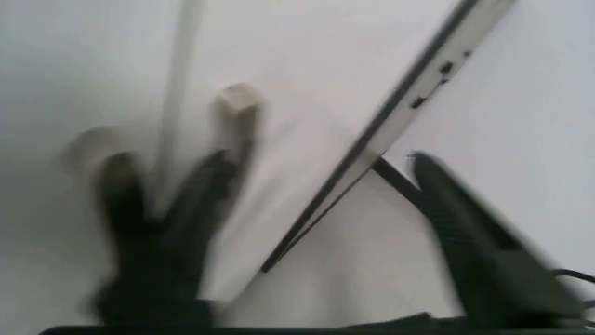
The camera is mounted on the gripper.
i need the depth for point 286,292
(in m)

About 0.78 m

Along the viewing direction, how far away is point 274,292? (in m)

About 0.77 m

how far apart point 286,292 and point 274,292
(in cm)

About 3 cm

